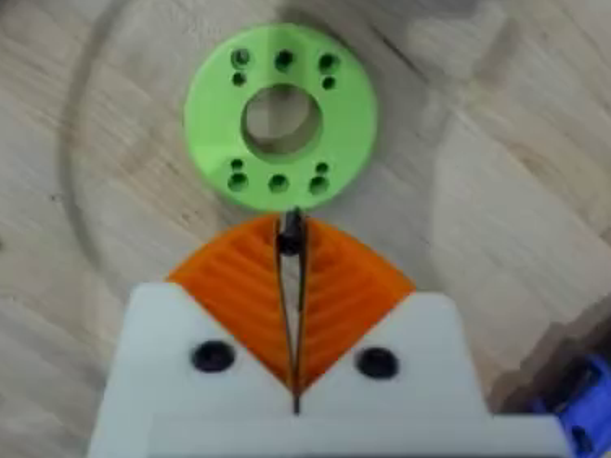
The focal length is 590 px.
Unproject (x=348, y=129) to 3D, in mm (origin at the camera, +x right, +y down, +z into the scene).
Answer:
(19, -46, 272)

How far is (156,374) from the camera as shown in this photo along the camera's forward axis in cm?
13.8

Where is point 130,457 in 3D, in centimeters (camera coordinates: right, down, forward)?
(-3.4, 4.5, 11.8)

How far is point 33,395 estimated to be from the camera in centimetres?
33.9

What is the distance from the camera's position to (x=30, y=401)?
1.118ft

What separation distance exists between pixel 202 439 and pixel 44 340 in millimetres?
247

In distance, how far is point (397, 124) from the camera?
294mm

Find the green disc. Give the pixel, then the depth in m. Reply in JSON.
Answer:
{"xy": [280, 116], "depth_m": 0.285}

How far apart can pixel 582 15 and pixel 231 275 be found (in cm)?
21.9

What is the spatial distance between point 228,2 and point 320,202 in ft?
0.352

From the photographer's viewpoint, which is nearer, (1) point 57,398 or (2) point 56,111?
(2) point 56,111

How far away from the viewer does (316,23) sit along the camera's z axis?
0.272 m

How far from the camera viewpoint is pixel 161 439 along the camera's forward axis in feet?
0.373

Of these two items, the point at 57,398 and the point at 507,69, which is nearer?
the point at 507,69

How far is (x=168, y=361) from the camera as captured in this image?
142 millimetres

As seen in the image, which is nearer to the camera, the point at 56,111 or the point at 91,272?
the point at 56,111

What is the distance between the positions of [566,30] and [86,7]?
22.3 cm

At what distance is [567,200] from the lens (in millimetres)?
317
